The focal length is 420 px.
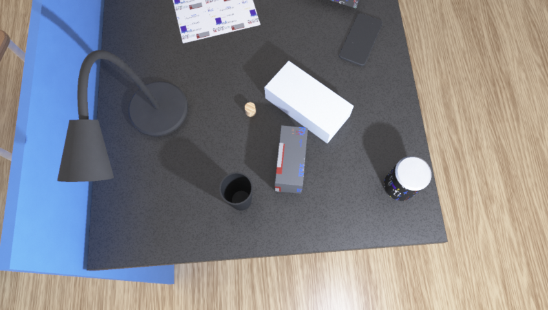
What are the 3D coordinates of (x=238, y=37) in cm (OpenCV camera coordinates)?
(-9.4, -31.0, 109.3)

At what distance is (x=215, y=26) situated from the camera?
1104mm

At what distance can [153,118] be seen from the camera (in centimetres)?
100.3

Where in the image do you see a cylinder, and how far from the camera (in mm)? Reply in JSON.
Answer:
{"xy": [250, 109], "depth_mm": 994}

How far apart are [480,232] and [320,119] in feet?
3.847

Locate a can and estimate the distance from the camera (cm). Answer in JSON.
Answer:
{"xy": [407, 178], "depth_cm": 85.0}

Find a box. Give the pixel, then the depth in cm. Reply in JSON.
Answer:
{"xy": [307, 101], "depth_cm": 96.4}

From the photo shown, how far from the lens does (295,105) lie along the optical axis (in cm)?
96.2

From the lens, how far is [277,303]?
1668 mm

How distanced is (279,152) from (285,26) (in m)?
0.384

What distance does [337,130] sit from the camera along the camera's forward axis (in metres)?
0.995

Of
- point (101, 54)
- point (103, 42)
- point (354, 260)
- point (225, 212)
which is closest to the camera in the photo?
point (101, 54)

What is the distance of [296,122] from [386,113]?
0.219 meters

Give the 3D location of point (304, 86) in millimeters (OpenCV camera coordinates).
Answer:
(71, -162, 977)

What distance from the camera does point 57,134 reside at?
2.808ft

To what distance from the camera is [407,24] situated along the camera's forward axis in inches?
81.68

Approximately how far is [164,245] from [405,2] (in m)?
1.794

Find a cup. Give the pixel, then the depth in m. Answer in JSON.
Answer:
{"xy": [236, 190], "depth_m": 0.949}

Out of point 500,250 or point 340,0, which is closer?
point 340,0

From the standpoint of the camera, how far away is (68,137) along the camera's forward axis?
61.2 centimetres

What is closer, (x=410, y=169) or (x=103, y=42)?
(x=410, y=169)
